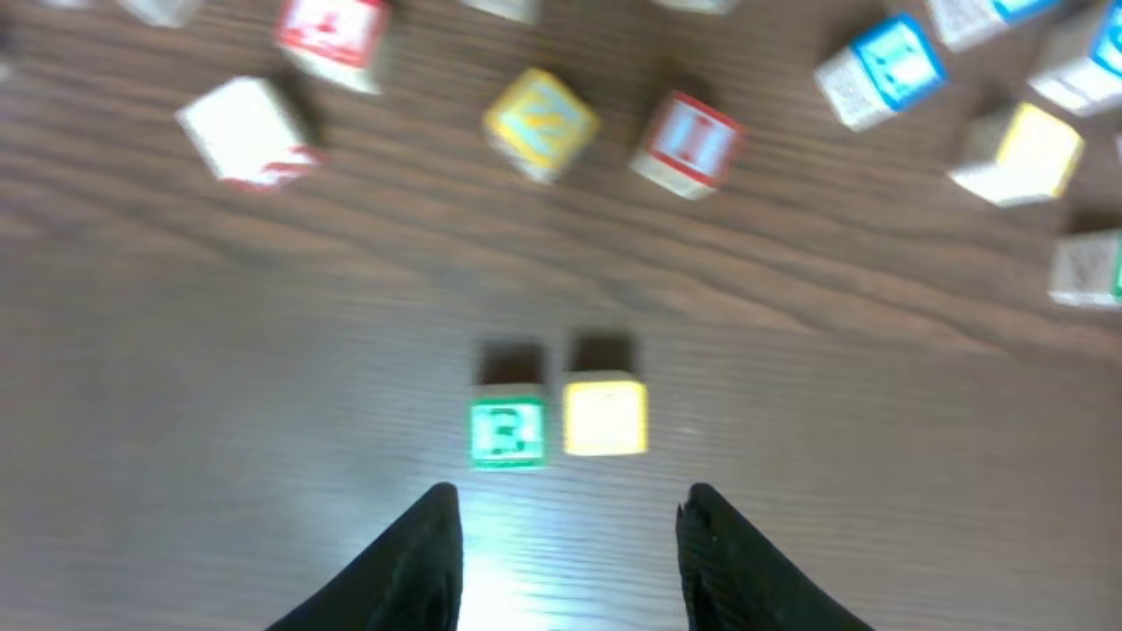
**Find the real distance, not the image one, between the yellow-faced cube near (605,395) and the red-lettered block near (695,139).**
about 110 mm

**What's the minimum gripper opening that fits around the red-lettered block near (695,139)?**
about 35 mm

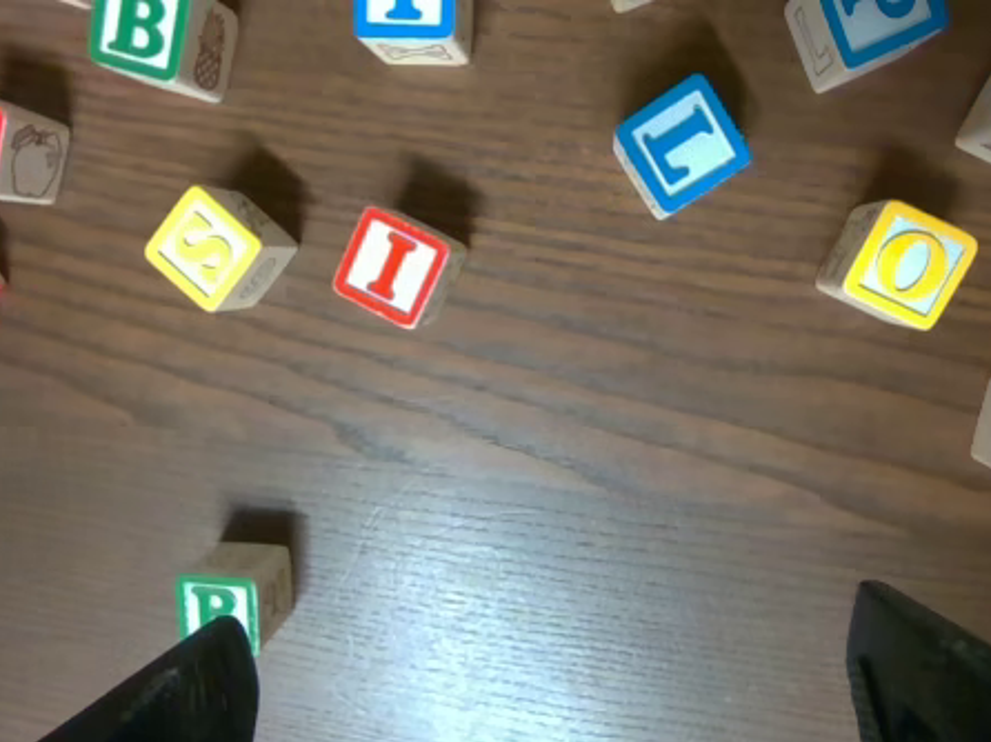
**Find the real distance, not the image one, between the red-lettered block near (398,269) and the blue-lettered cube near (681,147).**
about 92 mm

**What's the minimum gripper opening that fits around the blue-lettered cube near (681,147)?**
about 33 mm

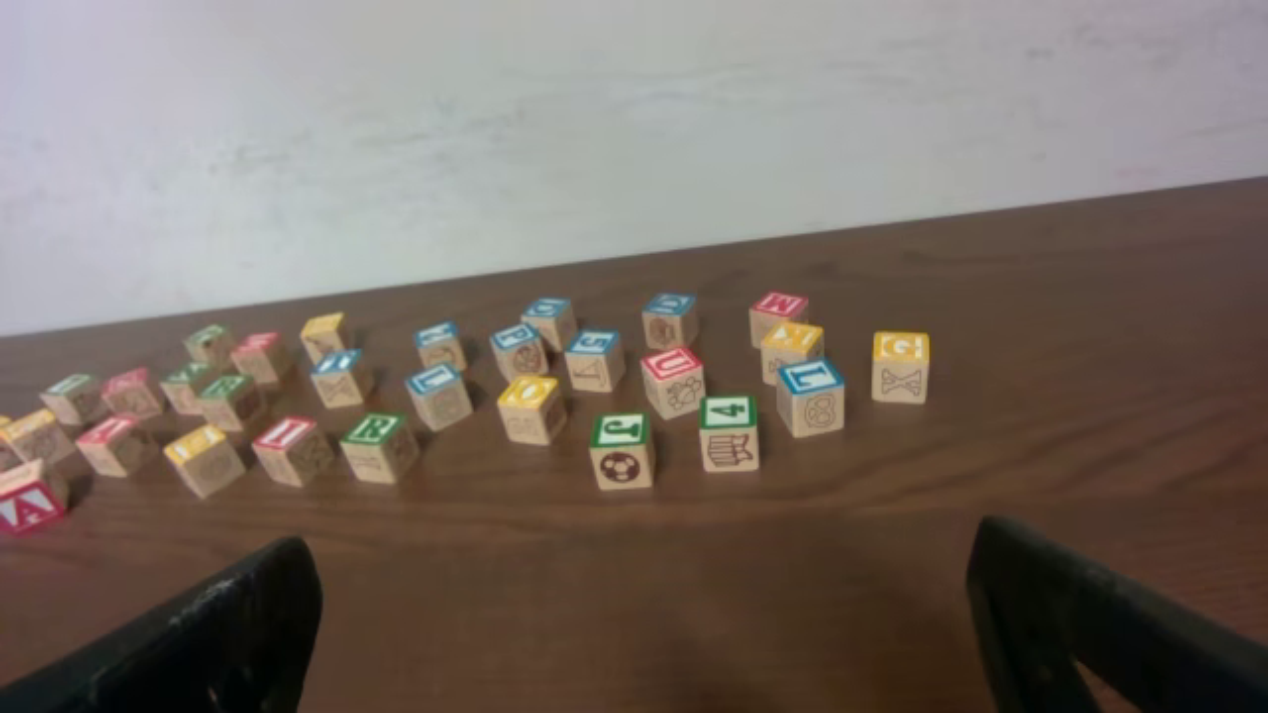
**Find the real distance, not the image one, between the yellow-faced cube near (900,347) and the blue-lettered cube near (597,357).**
about 184 mm

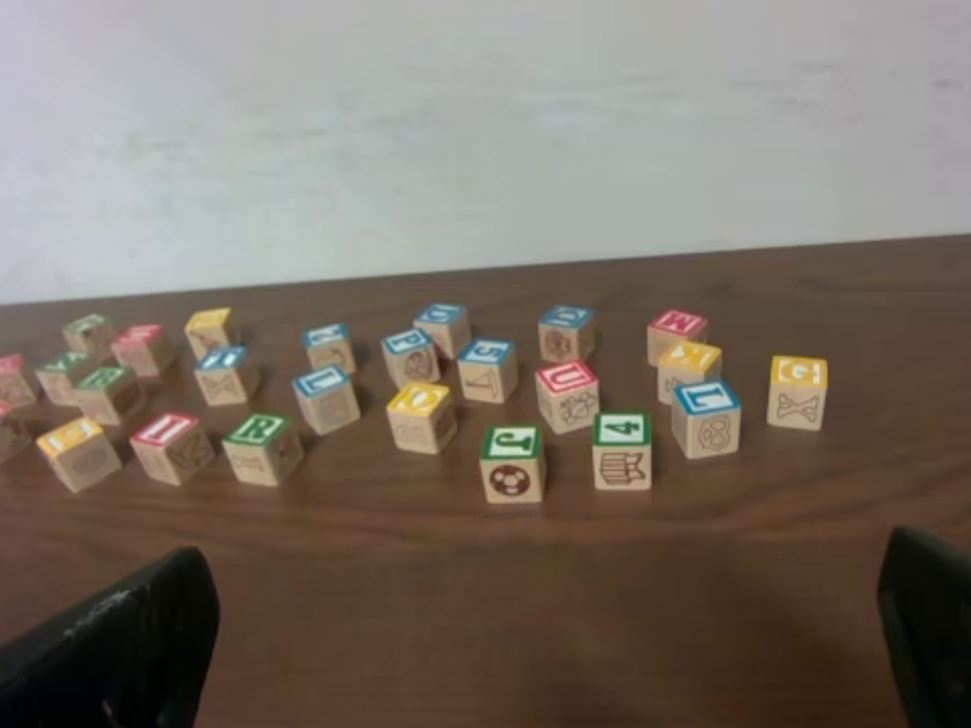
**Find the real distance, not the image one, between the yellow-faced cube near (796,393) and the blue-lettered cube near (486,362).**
about 186 mm

